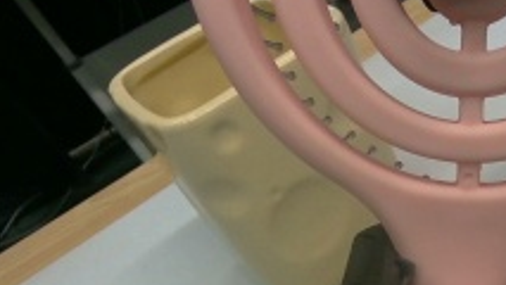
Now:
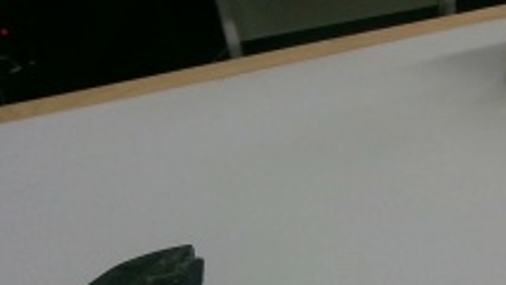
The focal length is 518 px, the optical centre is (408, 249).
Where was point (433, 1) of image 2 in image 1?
out of view
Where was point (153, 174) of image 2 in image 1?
out of view
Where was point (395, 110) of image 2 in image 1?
out of view
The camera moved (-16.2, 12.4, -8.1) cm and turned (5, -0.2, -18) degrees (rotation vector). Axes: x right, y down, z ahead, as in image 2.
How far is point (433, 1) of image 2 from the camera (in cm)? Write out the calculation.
Same point in image 1: out of view, so can't triangulate
Depth by eye ≈ 184.0 cm
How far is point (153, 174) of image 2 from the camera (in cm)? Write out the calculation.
Same point in image 1: out of view, so can't triangulate
Depth by eye ≈ 29.0 cm
